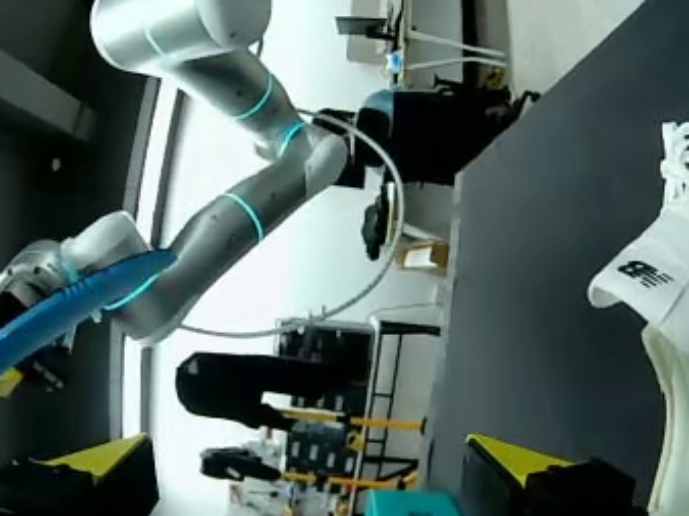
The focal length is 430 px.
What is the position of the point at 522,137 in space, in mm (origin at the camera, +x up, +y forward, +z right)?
(193, 629, 286)

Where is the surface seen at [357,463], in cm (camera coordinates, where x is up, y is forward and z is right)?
(-141.2, 272.8, 11.0)

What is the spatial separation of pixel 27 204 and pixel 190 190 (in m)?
1.324

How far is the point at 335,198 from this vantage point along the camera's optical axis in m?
3.308

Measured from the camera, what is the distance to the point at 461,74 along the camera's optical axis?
10.792 feet

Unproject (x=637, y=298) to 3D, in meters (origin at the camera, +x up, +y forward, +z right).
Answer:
(-0.014, 0.143, 0.117)

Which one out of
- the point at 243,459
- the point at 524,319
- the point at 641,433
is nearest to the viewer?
the point at 641,433

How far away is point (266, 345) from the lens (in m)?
3.234

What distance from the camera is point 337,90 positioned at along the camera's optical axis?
10.948 ft

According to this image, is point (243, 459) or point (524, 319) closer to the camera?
point (524, 319)

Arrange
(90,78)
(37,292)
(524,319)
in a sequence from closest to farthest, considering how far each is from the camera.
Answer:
(37,292) → (524,319) → (90,78)

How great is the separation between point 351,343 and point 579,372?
2.499 metres

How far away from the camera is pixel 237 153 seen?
329.6cm

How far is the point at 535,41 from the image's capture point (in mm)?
2178

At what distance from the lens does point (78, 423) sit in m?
2.923

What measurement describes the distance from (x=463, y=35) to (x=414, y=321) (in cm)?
254.4

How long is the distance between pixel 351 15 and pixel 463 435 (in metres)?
3.520

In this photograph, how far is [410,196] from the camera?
3.188 metres

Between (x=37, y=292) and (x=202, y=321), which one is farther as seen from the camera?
(x=202, y=321)

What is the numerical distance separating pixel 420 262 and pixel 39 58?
3115 millimetres

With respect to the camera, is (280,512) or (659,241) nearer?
(659,241)

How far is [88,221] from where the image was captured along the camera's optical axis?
2.892 m

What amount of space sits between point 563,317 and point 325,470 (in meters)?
2.733
